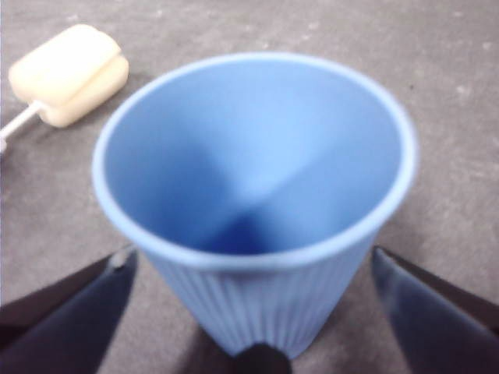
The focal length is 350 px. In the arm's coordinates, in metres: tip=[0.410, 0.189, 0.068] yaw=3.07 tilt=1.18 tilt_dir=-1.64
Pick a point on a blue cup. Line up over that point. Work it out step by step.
Blue cup: pixel (255, 171)
Going straight down, the gripper lands at: (255, 315)
Error right in the picture ≈ 0.000 m
Error up in the picture ≈ 0.030 m
Picture right, in the arm's axes = (cos(yaw), sin(yaw)) = (cos(3.07), sin(3.07)) = (-0.997, 0.072)
Picture up, in the arm's axes = (-sin(yaw), cos(yaw)) = (-0.072, -0.997)
Move = error right · picture right + error up · picture up = 0.000 · (-0.997, 0.072) + 0.030 · (-0.072, -0.997) = (-0.002, -0.030) m
Goal = tip + move = (0.410, 0.189) + (-0.002, -0.030) = (0.408, 0.159) m
Length of the move = √((-0.002)² + (-0.030)²) = 0.030 m
Already lined up (within 0.02 m)? 0.030 ≥ 0.02, so no
